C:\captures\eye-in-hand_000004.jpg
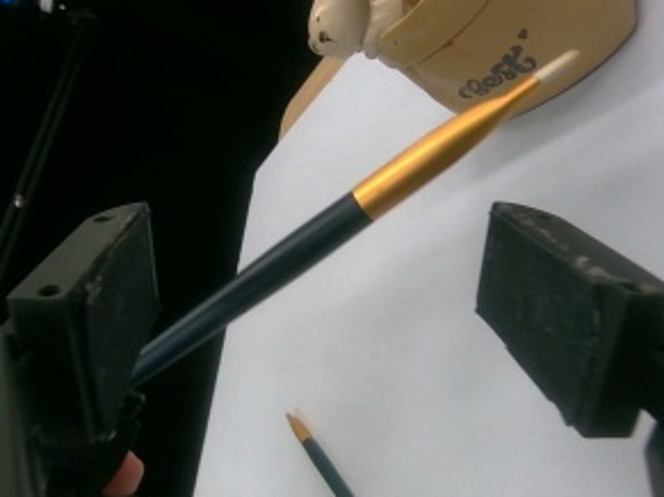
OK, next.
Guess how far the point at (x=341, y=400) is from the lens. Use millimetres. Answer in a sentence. The camera's distance to the point at (x=341, y=400) comes out to 296 millimetres.
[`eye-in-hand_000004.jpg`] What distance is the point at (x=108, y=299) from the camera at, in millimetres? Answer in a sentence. Measured from the camera, the point at (x=108, y=299) is 76 millimetres away.
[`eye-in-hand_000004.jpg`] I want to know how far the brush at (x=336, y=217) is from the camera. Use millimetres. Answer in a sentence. The brush at (x=336, y=217) is at a depth of 95 millimetres.
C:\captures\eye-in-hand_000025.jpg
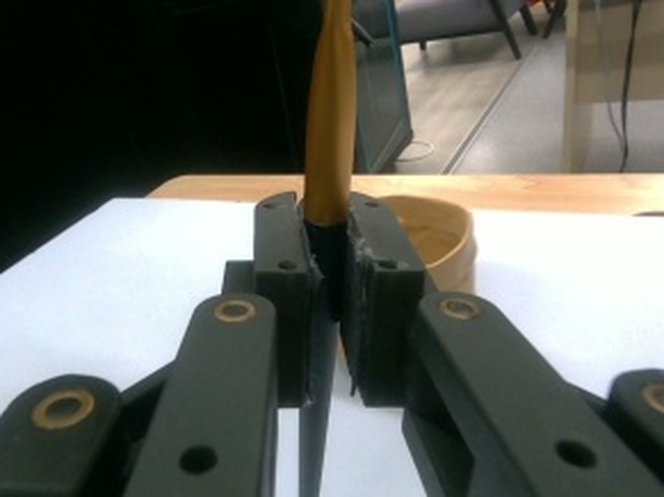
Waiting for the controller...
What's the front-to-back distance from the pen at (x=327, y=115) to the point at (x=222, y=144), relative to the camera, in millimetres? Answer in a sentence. How much farther the point at (x=222, y=144) is than the pen at (x=327, y=115) from the camera: 1436 millimetres.
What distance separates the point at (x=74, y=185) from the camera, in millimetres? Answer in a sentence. Relative to the camera, the point at (x=74, y=185) sits at a depth of 1148 millimetres.
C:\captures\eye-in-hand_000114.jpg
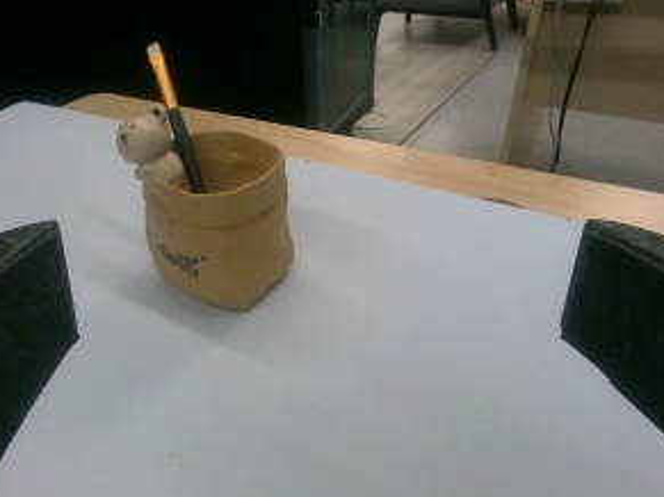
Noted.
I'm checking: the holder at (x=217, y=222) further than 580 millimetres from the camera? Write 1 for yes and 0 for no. 0
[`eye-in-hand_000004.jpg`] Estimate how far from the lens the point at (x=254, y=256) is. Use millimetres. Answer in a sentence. Seen from the camera, the point at (x=254, y=256) lies at a depth of 534 millimetres.
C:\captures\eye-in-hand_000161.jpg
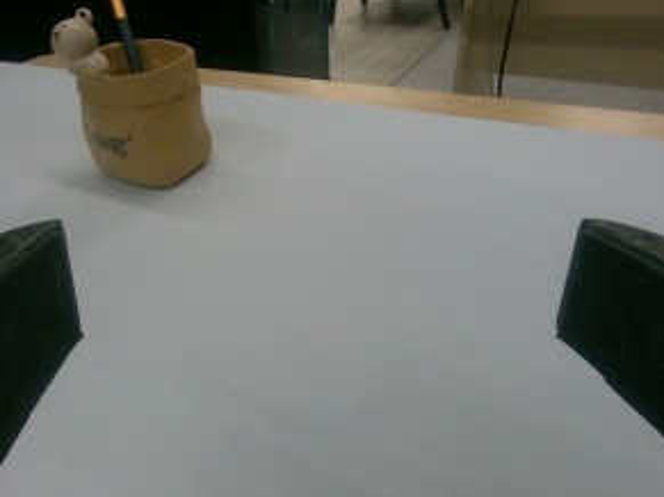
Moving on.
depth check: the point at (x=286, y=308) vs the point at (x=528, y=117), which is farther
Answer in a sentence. Of the point at (x=286, y=308) and the point at (x=528, y=117), the camera is farther from the point at (x=528, y=117).
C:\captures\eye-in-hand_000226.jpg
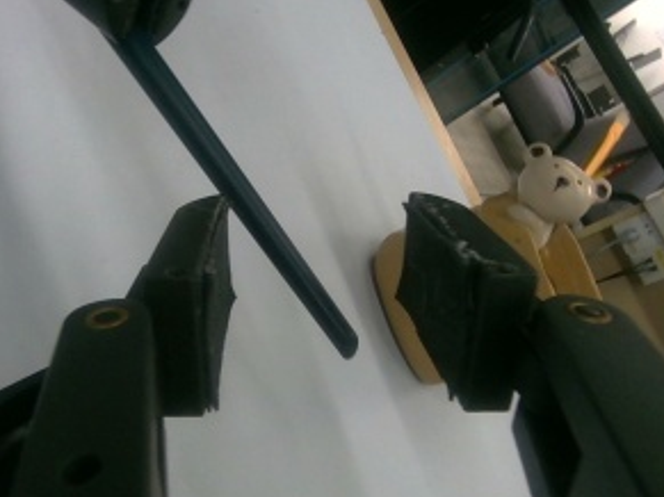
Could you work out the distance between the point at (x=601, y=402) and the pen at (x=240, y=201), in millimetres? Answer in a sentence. The real-world distance between the point at (x=601, y=402) and the pen at (x=240, y=201) is approximately 73 millimetres.
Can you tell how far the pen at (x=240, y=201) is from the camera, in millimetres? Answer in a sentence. The camera sees the pen at (x=240, y=201) at a depth of 104 millimetres.
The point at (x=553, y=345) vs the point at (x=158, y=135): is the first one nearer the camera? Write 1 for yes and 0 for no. 1
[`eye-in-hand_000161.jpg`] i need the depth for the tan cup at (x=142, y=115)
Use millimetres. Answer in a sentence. The camera's distance to the tan cup at (x=142, y=115) comes out to 289 millimetres.
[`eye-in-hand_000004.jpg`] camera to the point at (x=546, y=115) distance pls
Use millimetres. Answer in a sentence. The camera is separated from the point at (x=546, y=115) by 216 millimetres.
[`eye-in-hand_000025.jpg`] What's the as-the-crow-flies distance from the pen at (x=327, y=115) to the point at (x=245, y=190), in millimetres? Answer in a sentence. The segment joining the pen at (x=327, y=115) and the point at (x=245, y=190) has a length of 492 millimetres.
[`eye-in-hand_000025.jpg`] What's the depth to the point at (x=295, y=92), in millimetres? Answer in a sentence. The point at (x=295, y=92) lies at roughly 1414 millimetres from the camera.
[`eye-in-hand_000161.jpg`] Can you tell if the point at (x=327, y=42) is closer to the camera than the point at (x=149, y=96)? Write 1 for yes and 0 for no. 0
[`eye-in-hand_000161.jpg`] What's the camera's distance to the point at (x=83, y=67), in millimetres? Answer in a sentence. Looking through the camera, the point at (x=83, y=67) is about 287 millimetres away.
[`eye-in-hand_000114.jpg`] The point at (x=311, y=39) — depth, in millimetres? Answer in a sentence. The depth of the point at (x=311, y=39) is 1540 millimetres.
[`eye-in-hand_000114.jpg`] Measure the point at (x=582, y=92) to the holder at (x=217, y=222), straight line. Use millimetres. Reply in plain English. Straight-line distance, the point at (x=582, y=92) to the holder at (x=217, y=222): 1409 millimetres.
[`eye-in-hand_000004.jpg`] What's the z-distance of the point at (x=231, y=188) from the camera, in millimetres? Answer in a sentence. The estimated depth of the point at (x=231, y=188) from the camera is 1254 millimetres.
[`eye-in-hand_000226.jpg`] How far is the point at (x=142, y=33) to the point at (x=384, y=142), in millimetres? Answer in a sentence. The actual distance between the point at (x=142, y=33) and the point at (x=384, y=142) is close to 245 millimetres.
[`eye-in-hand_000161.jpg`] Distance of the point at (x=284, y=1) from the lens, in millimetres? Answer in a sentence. From the look of it, the point at (x=284, y=1) is 1687 millimetres from the camera.
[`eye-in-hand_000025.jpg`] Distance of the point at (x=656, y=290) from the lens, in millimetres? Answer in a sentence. From the lens, the point at (x=656, y=290) is about 287 millimetres away.
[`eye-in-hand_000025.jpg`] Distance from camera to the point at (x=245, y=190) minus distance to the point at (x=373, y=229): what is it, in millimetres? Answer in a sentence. Compared with the point at (x=373, y=229), the point at (x=245, y=190) is farther from the lens by 478 millimetres.
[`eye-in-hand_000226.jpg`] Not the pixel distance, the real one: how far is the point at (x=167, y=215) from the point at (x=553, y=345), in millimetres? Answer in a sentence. The actual distance between the point at (x=167, y=215) and the point at (x=553, y=345) is close to 137 millimetres.
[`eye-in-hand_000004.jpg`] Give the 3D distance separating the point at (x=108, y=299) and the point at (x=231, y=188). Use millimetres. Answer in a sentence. distance from the point at (x=108, y=299) to the point at (x=231, y=188) is roughly 1209 millimetres
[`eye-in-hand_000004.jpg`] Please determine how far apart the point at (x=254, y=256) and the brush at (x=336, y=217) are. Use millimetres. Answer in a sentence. The direct distance between the point at (x=254, y=256) and the brush at (x=336, y=217) works out to 448 millimetres.
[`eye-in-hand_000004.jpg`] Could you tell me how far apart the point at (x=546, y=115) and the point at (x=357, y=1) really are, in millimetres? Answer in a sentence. distance from the point at (x=546, y=115) to the point at (x=357, y=1) is roughly 92 millimetres
